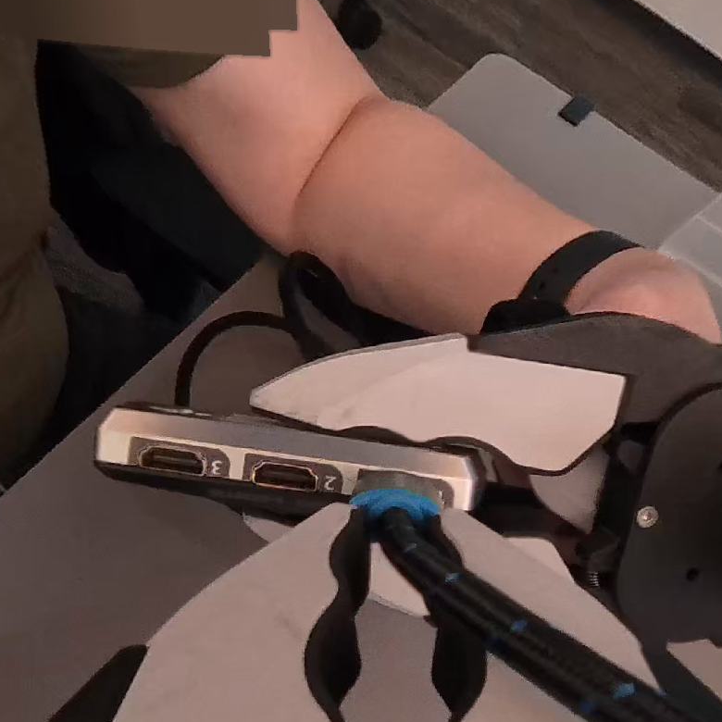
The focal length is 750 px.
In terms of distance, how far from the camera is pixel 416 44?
227.3 centimetres

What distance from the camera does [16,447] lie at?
0.47m

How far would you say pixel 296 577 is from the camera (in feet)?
0.34

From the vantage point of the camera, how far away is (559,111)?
2.327 ft
